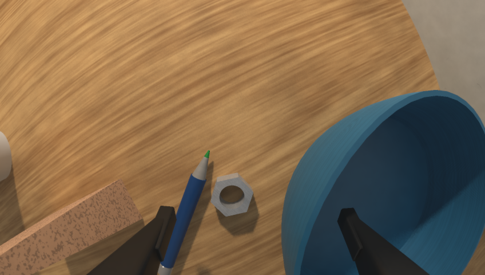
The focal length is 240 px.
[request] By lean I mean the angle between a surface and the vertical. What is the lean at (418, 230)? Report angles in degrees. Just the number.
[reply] 17
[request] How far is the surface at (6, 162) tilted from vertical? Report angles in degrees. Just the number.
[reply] 8
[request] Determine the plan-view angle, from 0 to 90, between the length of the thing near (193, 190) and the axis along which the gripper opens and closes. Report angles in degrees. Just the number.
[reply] 69
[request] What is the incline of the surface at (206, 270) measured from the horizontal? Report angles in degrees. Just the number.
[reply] 0
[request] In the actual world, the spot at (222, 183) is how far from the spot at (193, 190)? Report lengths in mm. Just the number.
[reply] 20
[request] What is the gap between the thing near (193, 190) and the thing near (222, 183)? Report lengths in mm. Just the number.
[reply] 7
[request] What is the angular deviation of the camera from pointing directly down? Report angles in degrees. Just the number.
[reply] 6
